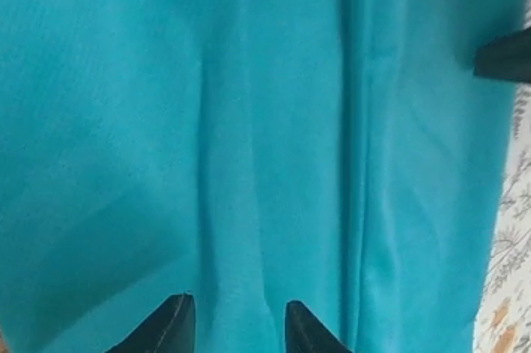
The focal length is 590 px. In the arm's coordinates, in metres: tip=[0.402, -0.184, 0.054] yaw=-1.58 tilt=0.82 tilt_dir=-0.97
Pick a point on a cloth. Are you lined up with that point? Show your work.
Cloth: pixel (200, 85)
Spot straight below the gripper: (169, 268)
Gap right in the picture ≈ 0.013 m
Gap up in the picture ≈ 0.050 m
Picture right, in the arm's axes = (cos(yaw), sin(yaw)) = (cos(-1.58), sin(-1.58)) = (-0.009, -1.000)
Picture up, in the arm's axes = (-sin(yaw), cos(yaw)) = (1.000, -0.009)
Move = gap right × picture right + gap up × picture up = 0.013 × (-0.009, -1.000) + 0.050 × (1.000, -0.009) = (0.050, -0.013) m
Goal = tip + move = (0.402, -0.184) + (0.050, -0.013) = (0.452, -0.197) m
Length of the move = √(0.050² + (-0.013)²) = 0.052 m
Lined up (within 0.02 m)? 0.052 ≥ 0.02, so no
